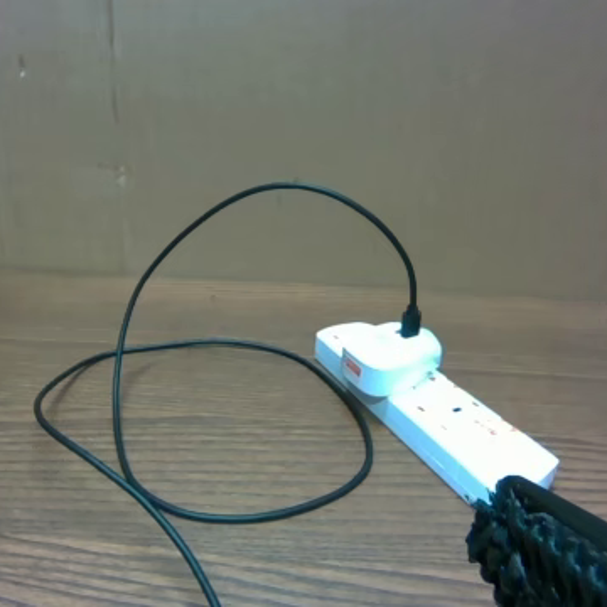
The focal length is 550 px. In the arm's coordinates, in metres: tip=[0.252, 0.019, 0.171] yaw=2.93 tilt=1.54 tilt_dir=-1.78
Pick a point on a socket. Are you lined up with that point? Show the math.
Socket: at (459, 420)
Going straight down, the gripper lands: below the picture
Gap right in the picture ≈ 0.155 m
Gap up in the picture ≈ 0.221 m
Picture right, in the arm's axes = (cos(yaw), sin(yaw)) = (cos(2.93), sin(2.93)) = (-0.978, 0.210)
Picture up, in the arm's axes = (-sin(yaw), cos(yaw)) = (-0.210, -0.978)
Move = gap right * picture right + gap up * picture up = 0.155 * (-0.978, 0.210) + 0.221 * (-0.210, -0.978) = (-0.198, -0.184) m
Goal = tip + move = (0.252, 0.019) + (-0.198, -0.184) = (0.054, -0.165) m
Length of the move = sqrt((-0.198)^2 + (-0.184)^2) = 0.270 m
Lined up (within 0.02 m)? 0.270 >= 0.02, so no
